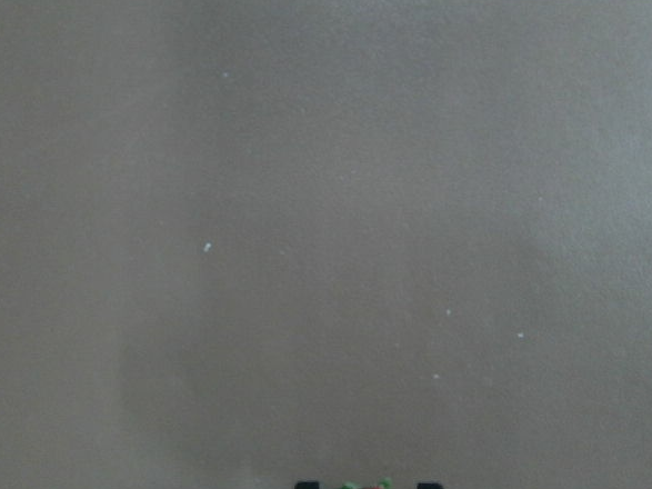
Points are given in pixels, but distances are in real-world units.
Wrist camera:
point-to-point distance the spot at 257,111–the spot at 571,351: 125 mm.
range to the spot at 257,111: 165 mm.
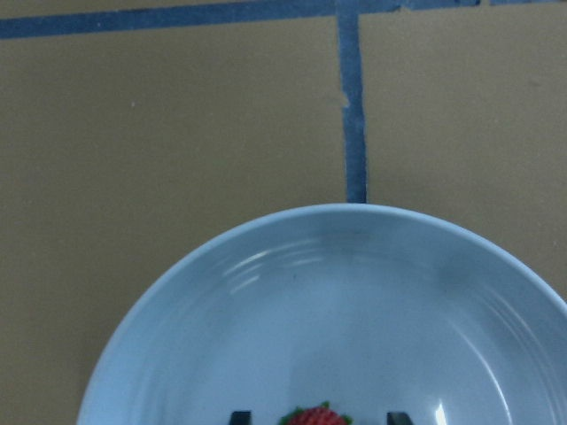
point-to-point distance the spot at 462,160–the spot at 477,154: 7 mm.
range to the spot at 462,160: 175 mm.
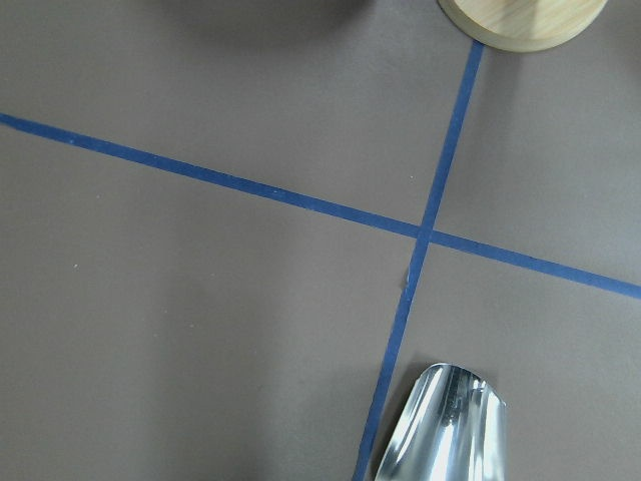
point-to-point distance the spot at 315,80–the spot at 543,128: 184 mm.
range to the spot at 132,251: 362 mm.
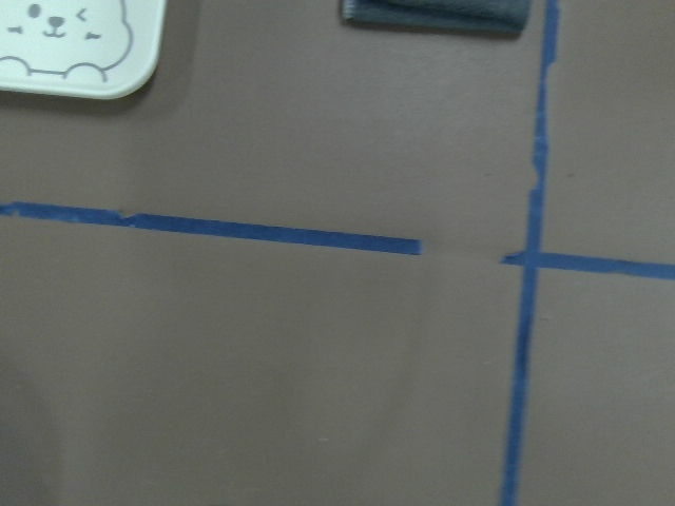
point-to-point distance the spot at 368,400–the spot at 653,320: 190 mm.
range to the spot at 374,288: 313 mm.
